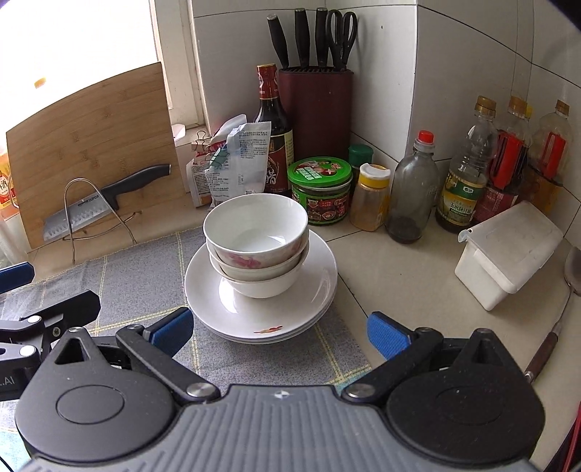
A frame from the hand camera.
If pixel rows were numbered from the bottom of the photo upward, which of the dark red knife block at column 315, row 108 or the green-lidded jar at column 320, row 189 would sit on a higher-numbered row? the dark red knife block
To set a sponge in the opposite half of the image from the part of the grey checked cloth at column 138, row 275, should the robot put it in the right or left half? right
